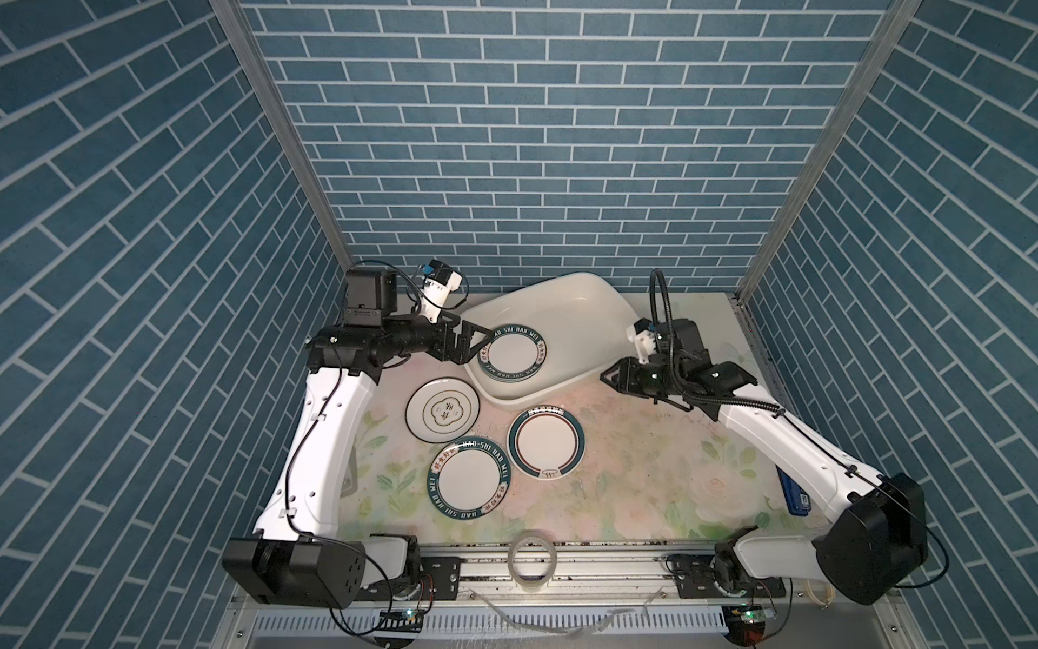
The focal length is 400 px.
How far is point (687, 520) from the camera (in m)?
0.827
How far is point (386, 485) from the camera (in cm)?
86.8
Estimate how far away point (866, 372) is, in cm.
80.9
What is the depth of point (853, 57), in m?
0.784
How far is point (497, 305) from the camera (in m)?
1.113
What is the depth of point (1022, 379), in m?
0.551
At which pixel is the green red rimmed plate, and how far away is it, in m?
(545, 442), 0.926 m
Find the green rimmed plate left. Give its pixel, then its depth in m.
(468, 477), 0.867 m
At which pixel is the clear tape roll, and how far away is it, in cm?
(526, 584), 71.4 cm
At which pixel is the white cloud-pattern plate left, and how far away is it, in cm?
(439, 410), 97.5 cm
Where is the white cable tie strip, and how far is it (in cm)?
(573, 633), 69.9 cm
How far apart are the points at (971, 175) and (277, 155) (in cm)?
127.4
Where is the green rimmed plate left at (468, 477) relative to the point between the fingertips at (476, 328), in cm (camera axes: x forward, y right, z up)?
16.2, -4.2, -32.3
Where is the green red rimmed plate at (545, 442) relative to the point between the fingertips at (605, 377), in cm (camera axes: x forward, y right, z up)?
11.3, -12.2, -16.3
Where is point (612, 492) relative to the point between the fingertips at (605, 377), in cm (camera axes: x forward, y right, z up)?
5.1, 2.4, -25.6
